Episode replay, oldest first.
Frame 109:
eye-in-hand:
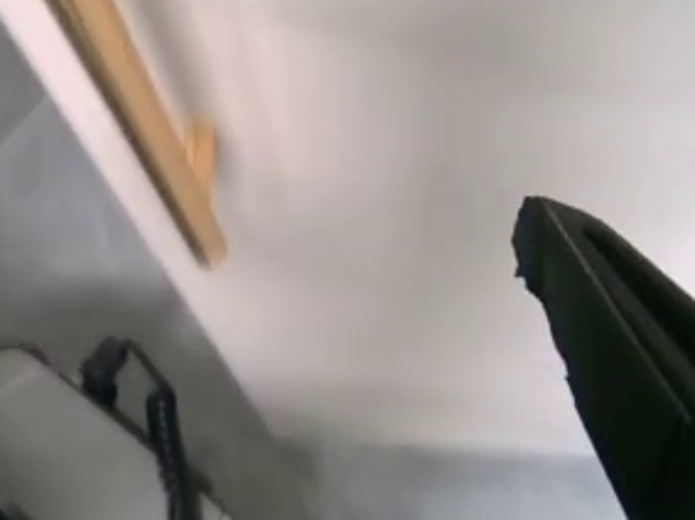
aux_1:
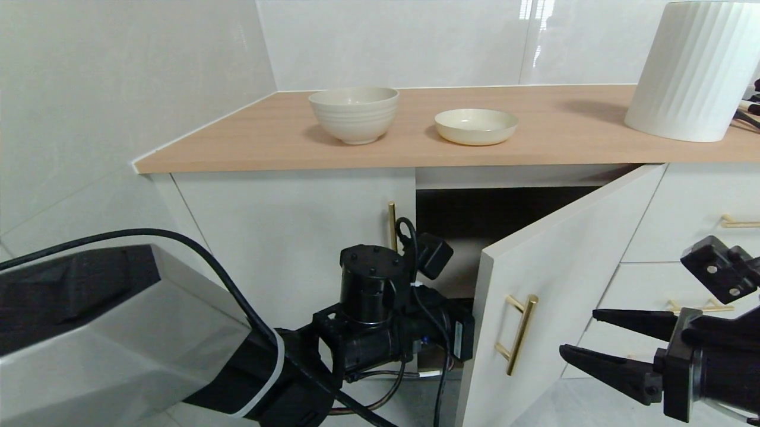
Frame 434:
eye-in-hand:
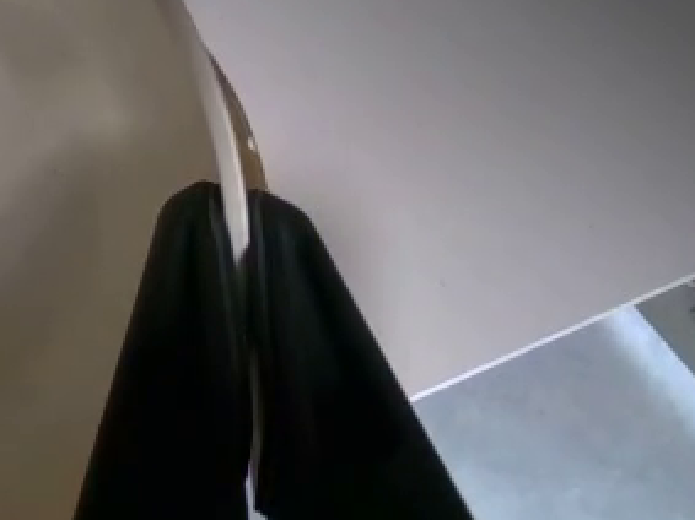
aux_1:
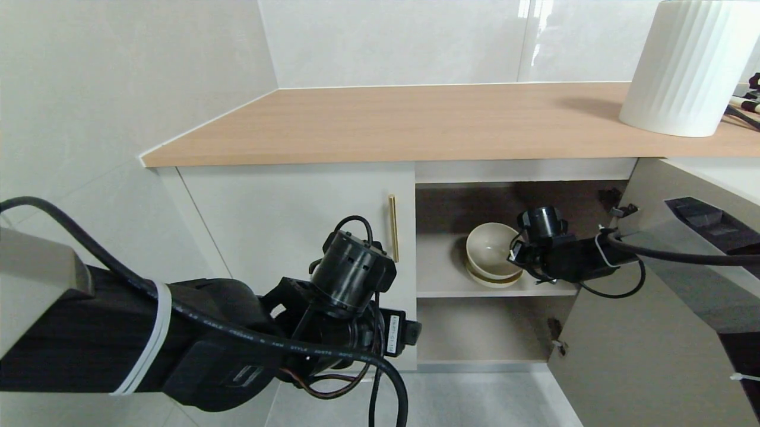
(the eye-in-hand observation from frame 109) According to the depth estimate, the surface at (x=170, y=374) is 798 mm from the camera.
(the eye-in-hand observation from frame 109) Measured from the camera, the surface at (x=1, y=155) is 907 mm away.
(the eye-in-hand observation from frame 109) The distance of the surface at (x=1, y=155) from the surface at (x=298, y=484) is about 517 mm.
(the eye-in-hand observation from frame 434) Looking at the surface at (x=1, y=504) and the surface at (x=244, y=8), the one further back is the surface at (x=244, y=8).
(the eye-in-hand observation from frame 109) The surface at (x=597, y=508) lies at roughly 737 mm from the camera.
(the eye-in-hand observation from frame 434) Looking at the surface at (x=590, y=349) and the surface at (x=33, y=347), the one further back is the surface at (x=590, y=349).
